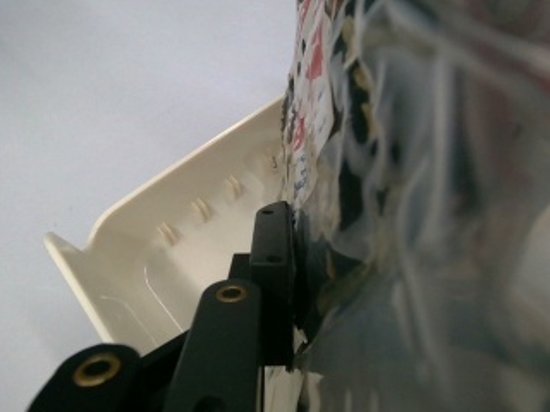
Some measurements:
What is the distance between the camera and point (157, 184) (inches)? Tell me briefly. Maybe 7.7 inches.
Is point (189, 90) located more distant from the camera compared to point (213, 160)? yes
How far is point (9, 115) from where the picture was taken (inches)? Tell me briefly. Somewhere near 11.1 inches.
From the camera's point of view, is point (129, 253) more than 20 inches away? no
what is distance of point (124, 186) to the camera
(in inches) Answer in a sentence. It's 10.0 inches away.
